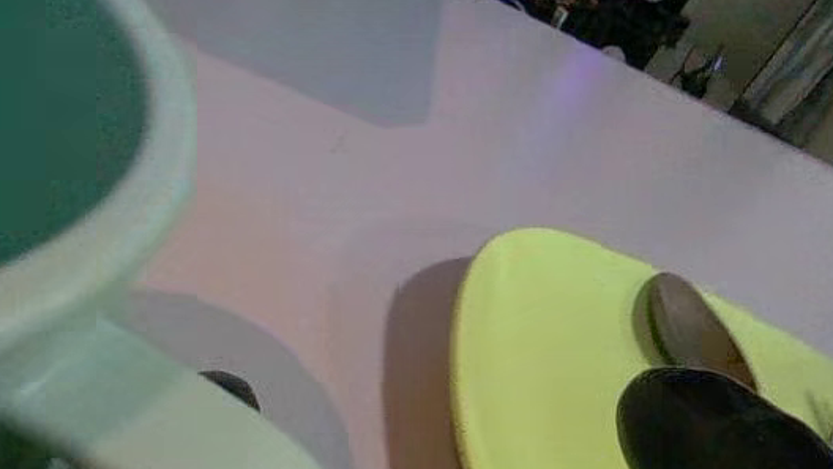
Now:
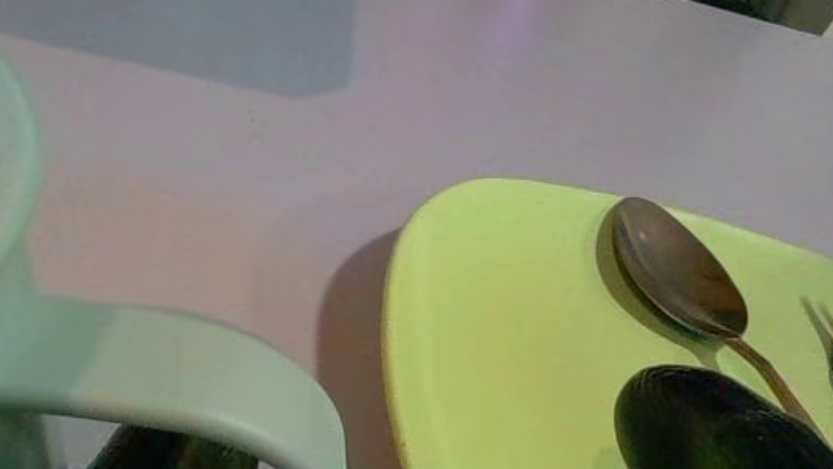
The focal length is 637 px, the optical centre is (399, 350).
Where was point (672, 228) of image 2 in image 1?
[701, 307]
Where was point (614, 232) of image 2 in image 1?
[650, 300]
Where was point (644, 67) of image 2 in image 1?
[680, 166]
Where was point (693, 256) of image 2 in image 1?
[717, 335]
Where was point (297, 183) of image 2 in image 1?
[371, 206]
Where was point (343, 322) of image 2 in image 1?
[405, 333]
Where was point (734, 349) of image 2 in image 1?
hidden
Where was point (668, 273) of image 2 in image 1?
[694, 346]
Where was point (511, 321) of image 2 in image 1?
[557, 359]
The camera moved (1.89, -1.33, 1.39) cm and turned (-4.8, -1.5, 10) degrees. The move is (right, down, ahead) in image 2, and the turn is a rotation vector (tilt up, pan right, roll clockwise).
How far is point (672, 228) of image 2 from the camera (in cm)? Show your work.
In image 1: (701, 307)
Lens distortion: small
Corrected for the turn = (701, 307) rotated by (4.8, 1.5, -10) degrees = (709, 197)
Parallax in x = 709 - 672 = 37 px
Pixels from centre = 709 - 399 = 310 px
Depth = (focal length × move right - pixels from centre × move ahead) / parallax = (637 × 1.89 - 310 × 1.39) / 37 = (1203.93 - 430.9) / 37 = 773.03 / 37 = 20.9 cm
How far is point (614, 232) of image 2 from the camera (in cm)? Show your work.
In image 1: (650, 300)
Lens distortion: small
Corrected for the turn = (650, 300) rotated by (4.8, 1.5, -10) degrees = (655, 200)
Parallax in x = 655 - 614 = 41 px
Pixels from centre = 655 - 399 = 256 px
Depth = (focal length × move right - pixels from centre × move ahead) / parallax = (637 × 1.89 - 256 × 1.39) / 41 = (1203.93 - 355.84) / 41 = 848.09 / 41 = 20.7 cm
